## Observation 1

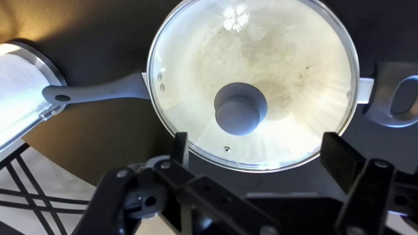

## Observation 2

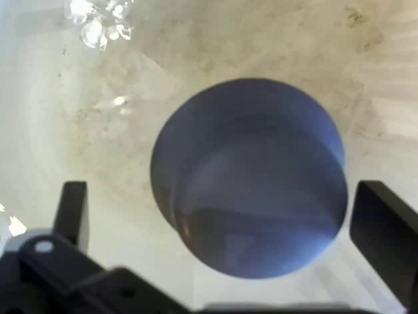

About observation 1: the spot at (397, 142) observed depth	0.385 m
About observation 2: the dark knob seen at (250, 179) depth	0.144 m
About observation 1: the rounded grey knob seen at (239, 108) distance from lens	0.276 m
